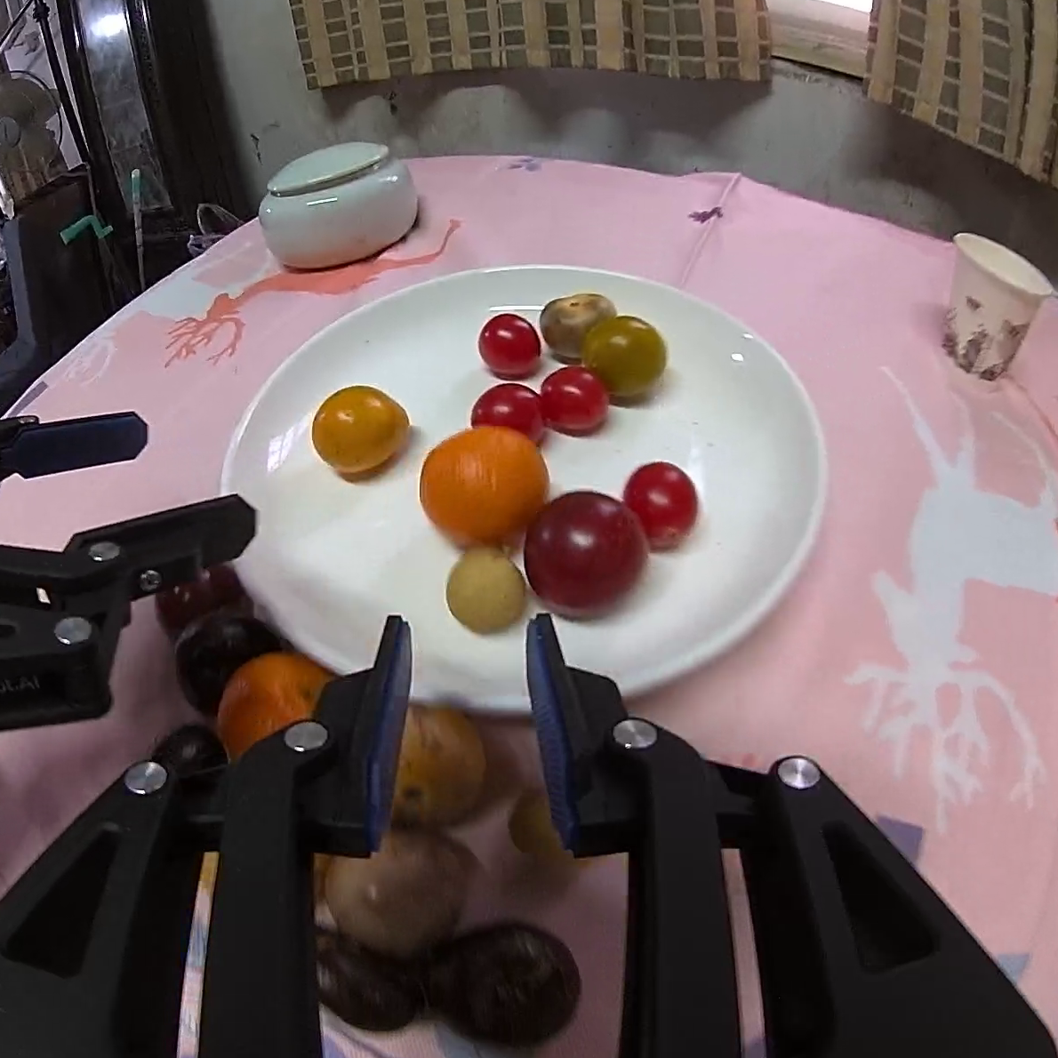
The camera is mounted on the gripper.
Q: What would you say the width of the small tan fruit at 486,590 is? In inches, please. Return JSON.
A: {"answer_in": 1.0}
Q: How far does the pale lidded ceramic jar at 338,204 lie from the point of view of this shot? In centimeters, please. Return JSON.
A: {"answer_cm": 37.5}
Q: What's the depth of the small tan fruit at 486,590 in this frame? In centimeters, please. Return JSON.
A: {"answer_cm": 17.0}
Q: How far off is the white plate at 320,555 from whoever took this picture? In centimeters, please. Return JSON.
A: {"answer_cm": 21.7}
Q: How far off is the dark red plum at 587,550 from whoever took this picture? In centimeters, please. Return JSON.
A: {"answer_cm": 16.3}
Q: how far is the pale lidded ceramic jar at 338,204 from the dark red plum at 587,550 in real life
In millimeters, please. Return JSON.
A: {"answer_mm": 352}
